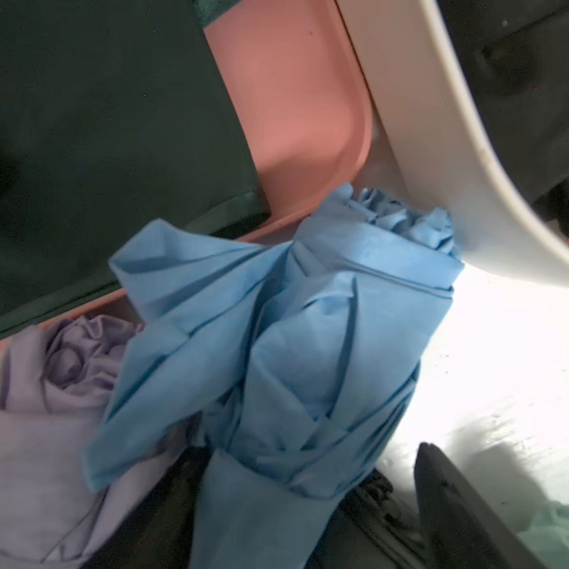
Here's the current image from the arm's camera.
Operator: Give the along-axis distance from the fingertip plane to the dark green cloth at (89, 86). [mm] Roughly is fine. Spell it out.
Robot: Eighty-eight millimetres
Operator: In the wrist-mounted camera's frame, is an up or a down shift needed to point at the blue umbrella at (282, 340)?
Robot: Up
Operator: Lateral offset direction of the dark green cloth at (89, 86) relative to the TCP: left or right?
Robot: Left
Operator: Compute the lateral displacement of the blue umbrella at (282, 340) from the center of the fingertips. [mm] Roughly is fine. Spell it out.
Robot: Seven millimetres to the left
